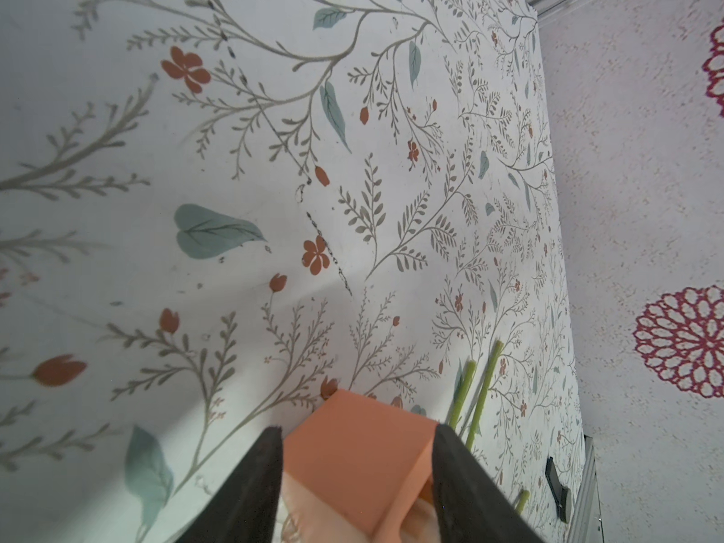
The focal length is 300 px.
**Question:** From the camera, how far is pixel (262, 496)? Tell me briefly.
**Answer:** From the viewpoint of this photo, pixel (262, 496) is 7.9 centimetres away.

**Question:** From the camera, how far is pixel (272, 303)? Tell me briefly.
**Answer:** From the viewpoint of this photo, pixel (272, 303) is 12.4 centimetres away.

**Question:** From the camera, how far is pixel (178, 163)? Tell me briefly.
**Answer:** From the viewpoint of this photo, pixel (178, 163) is 10.3 centimetres away.

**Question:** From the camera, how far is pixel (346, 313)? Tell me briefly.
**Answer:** From the viewpoint of this photo, pixel (346, 313) is 15.1 centimetres away.

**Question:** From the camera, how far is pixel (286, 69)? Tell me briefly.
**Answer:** From the viewpoint of this photo, pixel (286, 69) is 13.3 centimetres away.

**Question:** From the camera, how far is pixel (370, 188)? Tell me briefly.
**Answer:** From the viewpoint of this photo, pixel (370, 188) is 16.6 centimetres away.

